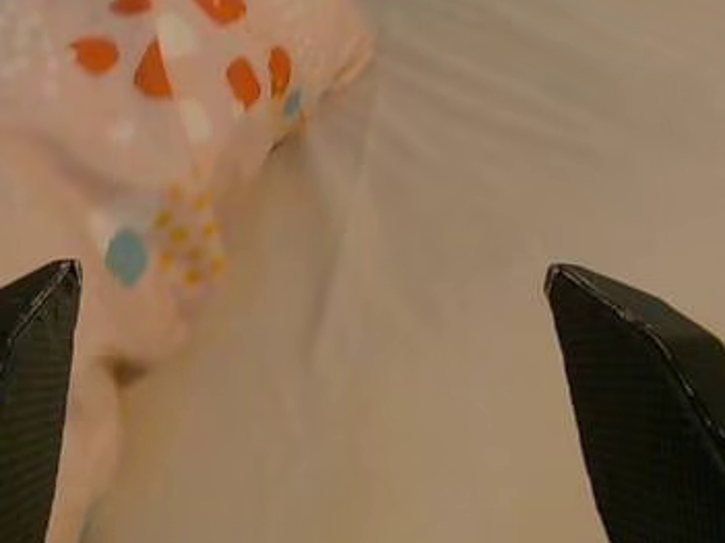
depth from camera for the spot at (x=490, y=480)
Measure in cm. Number only. 35.5
What's the camera depth reading for the spot at (x=215, y=100), in cm? Number only. 37.8
For this image, determine the depth of the spot at (x=383, y=288). Measure in cm. Number only. 43.8
Distance between the spot at (x=215, y=100) and the spot at (x=490, y=480) please
Measure in cm. Number only. 19.9
whether the spot at (x=624, y=325) is farther from the viewer than the spot at (x=678, y=11)
Return a boolean. False
